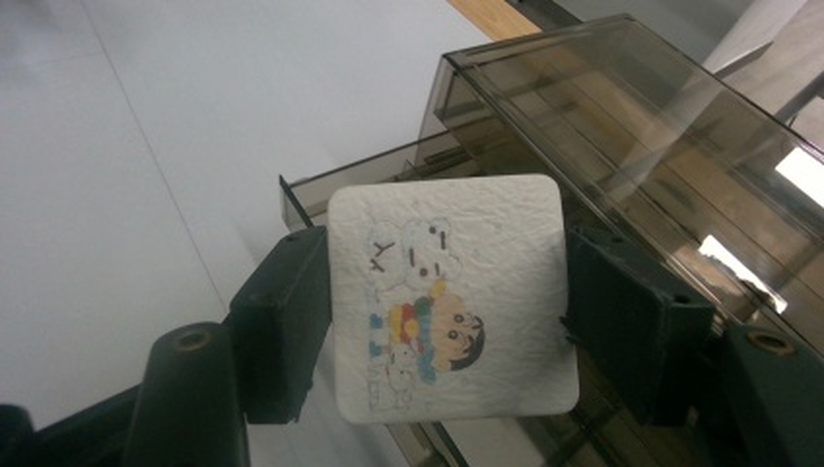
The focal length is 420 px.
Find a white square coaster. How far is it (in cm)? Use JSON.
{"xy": [447, 251], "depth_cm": 8.8}
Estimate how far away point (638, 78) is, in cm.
20.8
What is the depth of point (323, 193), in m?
0.20
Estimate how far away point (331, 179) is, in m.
0.20
